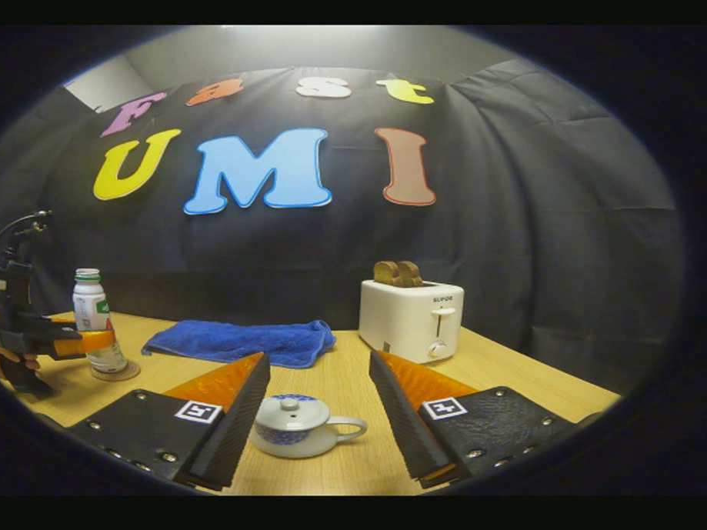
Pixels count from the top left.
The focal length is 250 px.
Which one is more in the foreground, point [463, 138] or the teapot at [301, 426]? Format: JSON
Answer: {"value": "teapot at [301, 426]"}
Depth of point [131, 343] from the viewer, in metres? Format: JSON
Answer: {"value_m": 0.314}
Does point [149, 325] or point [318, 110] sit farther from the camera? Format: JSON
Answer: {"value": "point [318, 110]"}
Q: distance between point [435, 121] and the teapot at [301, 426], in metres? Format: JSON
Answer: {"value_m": 0.887}
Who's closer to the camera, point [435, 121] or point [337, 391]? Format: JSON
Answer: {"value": "point [337, 391]"}
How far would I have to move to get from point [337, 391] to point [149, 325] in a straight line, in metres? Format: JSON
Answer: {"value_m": 0.526}
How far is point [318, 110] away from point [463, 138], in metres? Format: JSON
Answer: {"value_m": 0.464}
